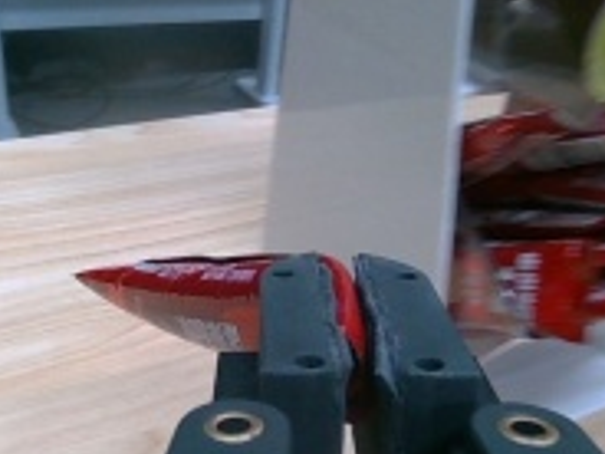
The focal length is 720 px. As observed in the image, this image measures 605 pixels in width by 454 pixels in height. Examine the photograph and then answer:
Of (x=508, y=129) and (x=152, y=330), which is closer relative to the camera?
(x=508, y=129)

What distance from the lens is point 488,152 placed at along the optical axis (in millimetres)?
198

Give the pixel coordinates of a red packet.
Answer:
[202,294]

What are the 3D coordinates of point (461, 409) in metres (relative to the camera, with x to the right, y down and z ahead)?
(0.017, 0.020, 0.078)

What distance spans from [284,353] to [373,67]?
16.0 cm

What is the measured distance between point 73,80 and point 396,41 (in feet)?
6.581

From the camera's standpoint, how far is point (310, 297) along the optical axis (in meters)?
0.096

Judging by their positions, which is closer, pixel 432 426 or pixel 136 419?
pixel 432 426

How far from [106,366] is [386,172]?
0.424 ft

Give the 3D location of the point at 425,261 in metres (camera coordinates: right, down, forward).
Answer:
(0.037, 0.011, 0.219)

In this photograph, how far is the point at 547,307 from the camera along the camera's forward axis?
19.0 centimetres

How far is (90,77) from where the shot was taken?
2094mm

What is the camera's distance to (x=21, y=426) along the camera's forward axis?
237 millimetres

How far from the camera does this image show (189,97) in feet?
6.835

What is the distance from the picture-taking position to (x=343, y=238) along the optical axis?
0.259m

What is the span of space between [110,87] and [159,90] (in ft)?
0.462

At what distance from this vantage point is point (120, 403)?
0.828 feet

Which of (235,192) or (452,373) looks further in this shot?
(235,192)
